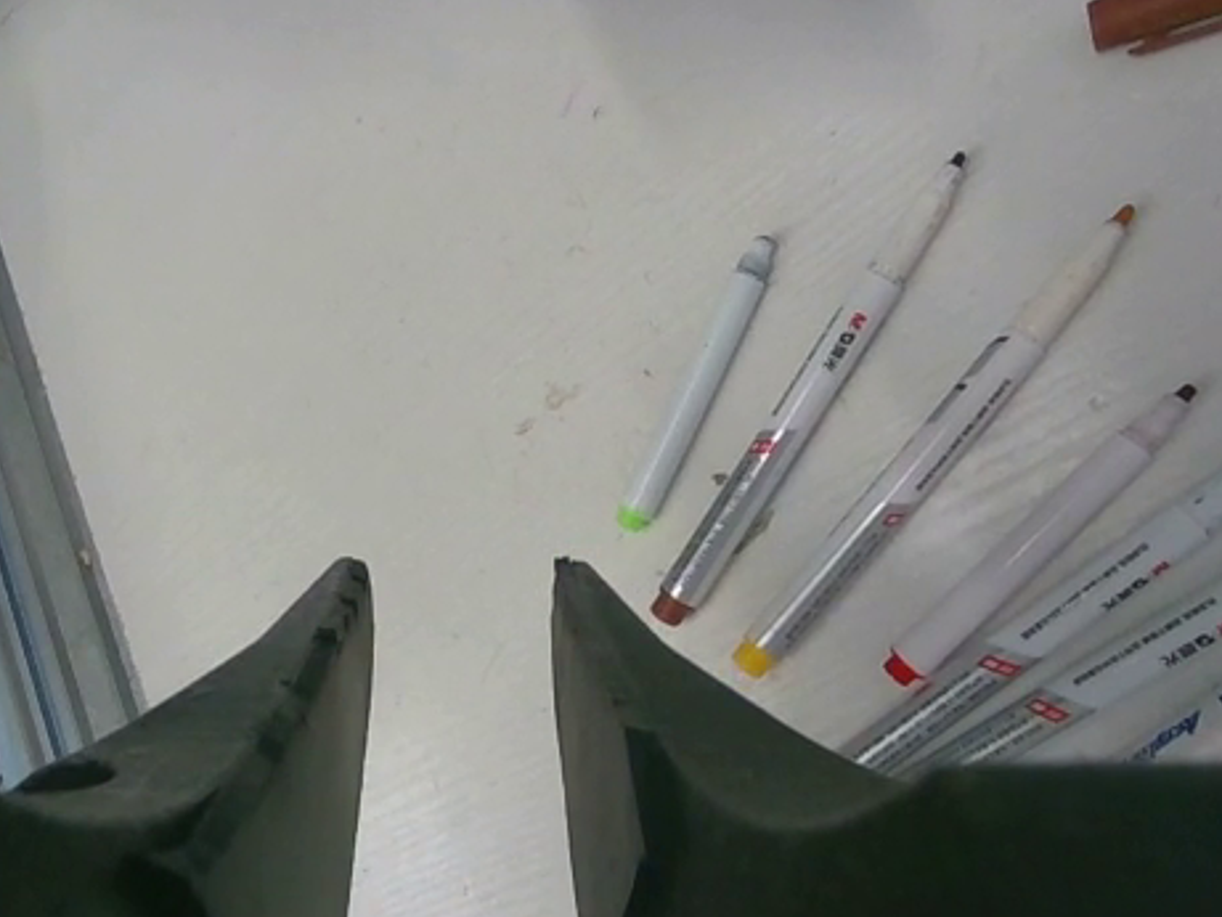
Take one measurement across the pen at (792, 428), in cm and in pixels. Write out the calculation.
Real span ≈ 13.1 cm
Edges: (669, 623), (964, 157)
Apparent span = √((964 - 669)² + (623 - 157)²) = 552 px
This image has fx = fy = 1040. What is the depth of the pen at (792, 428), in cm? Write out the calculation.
Depth = focal length × real span / apparent span = 1040 × 13.1 / 552 = 24.7 cm
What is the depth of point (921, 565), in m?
0.239
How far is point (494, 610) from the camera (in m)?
0.302
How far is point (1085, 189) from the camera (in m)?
0.224
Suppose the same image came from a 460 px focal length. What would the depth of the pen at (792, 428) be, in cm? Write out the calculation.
Depth = focal length × real span / apparent span = 460 × 13.1 / 552 = 10.9 cm
